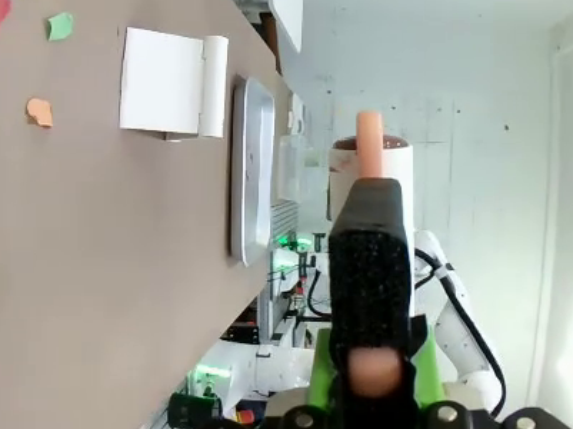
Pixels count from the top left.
(1) how far is point (386, 3) from the lint roller at (370, 252) in real life
Solution: They're about 13.1 ft apart.
(2) What depth would a depth sensor at the camera report for the lint roller at (370, 252)?
Solution: About 0.3 ft.
(3) Quick check: how far is point (489, 26) from point (243, 373)?
Solution: The distance is about 11.2 ft.
(4) Where along the depth axis is point (385, 40), counting from the camera?
Solution: About 12.4 ft.
(5) Give the depth of point (257, 142) relative to the camera.
Solution: The depth is 3.8 ft.
(6) In this picture, how far from the camera is point (516, 70)?
Solution: I'd estimate 11.6 ft.
(7) How far does the camera sit from point (515, 329)?
Solution: I'd say 11.9 ft.
